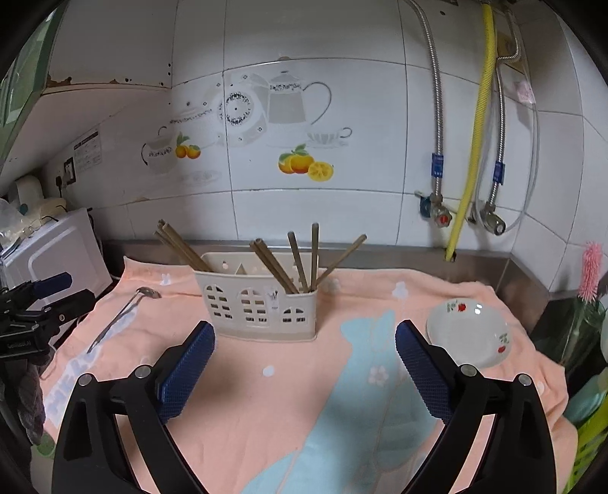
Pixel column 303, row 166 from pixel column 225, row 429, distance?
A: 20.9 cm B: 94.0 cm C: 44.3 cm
C
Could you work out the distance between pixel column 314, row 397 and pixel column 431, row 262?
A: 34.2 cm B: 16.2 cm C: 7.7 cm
A
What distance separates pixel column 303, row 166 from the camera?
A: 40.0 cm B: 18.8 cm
A
